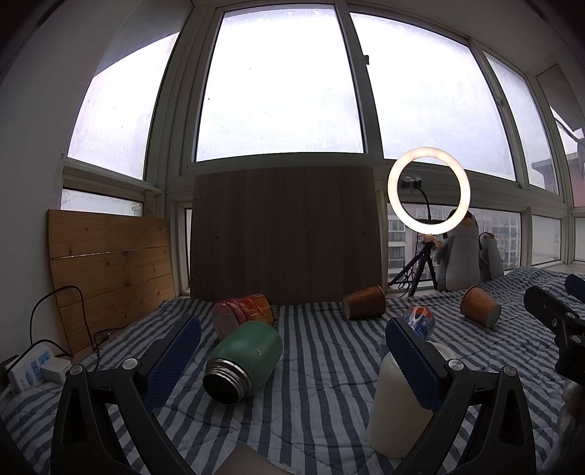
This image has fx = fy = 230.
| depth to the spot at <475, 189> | 0.65 m. |
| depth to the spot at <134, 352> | 0.29 m. |
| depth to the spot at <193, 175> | 0.68 m. |
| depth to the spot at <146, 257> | 0.56 m. |
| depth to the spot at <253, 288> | 0.61 m. |
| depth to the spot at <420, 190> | 0.59 m. |
